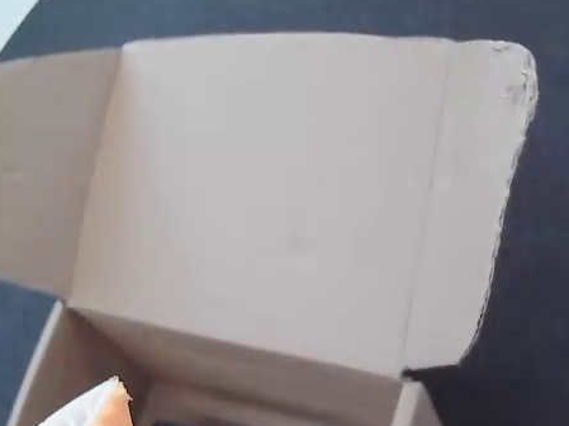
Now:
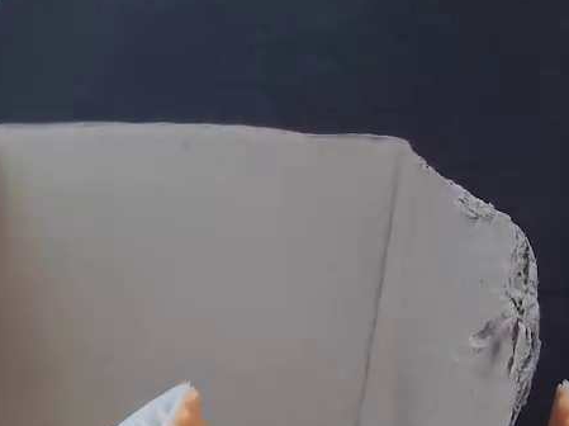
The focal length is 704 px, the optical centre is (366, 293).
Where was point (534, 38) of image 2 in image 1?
[546, 2]
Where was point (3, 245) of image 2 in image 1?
[138, 127]
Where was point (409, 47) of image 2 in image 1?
[444, 9]
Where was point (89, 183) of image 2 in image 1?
[217, 77]
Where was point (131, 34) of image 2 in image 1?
[200, 0]
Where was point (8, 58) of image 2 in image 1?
[80, 22]
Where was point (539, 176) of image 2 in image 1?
[551, 105]
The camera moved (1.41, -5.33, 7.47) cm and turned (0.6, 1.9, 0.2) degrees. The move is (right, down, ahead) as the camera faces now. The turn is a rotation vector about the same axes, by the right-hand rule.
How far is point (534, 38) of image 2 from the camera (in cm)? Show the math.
In image 1: (546, 2)
Lens distortion: too large to triangulate
Estimated depth ≈ 37.7 cm
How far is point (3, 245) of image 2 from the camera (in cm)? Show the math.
In image 1: (138, 127)
Lens distortion: too large to triangulate
Estimated depth ≈ 21.0 cm
